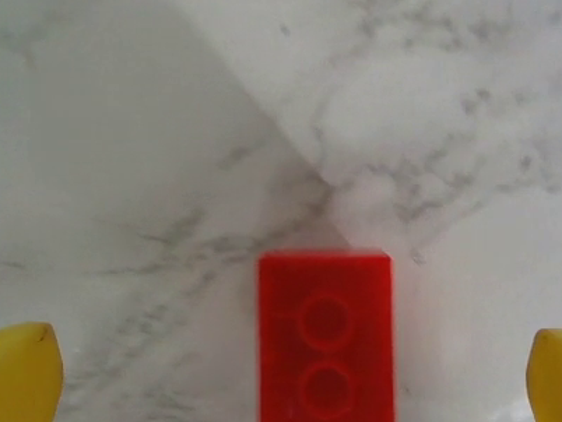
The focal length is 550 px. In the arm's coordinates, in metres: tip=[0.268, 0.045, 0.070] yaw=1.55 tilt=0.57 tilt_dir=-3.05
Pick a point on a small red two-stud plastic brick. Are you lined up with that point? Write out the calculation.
Small red two-stud plastic brick: at (325, 357)
Spot straight below the gripper: (306, 319)
Gap right in the picture ≈ 0.004 m
Gap up in the picture ≈ -0.009 m
Picture right, in the arm's axes = (cos(yaw), sin(yaw)) = (cos(1.55), sin(1.55)) = (0.021, 1.000)
Picture up, in the arm's axes = (-sin(yaw), cos(yaw)) = (-1.000, 0.021)
Move = gap right × picture right + gap up × picture up = 0.004 × (0.021, 1.000) + (-0.009) × (-1.000, 0.021) = (0.009, 0.004) m
New position = tip + move = (0.268, 0.045) + (0.009, 0.004) = (0.277, 0.049) m
Length of the move = √(0.009² + 0.004²) = 0.010 m
Lined up (within 0.02 m)? 0.010 < 0.02, so yes
